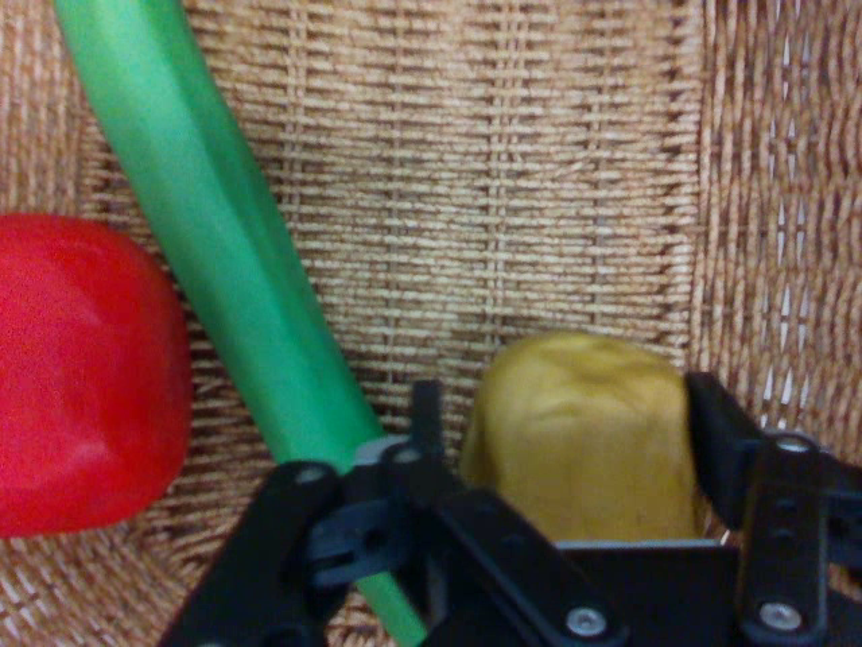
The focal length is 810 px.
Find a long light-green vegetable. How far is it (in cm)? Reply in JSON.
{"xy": [216, 256], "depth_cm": 20.6}
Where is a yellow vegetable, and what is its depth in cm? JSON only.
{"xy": [579, 432], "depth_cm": 17.8}
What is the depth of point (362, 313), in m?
0.23
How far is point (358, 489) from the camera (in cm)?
14.0
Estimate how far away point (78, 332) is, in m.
0.17
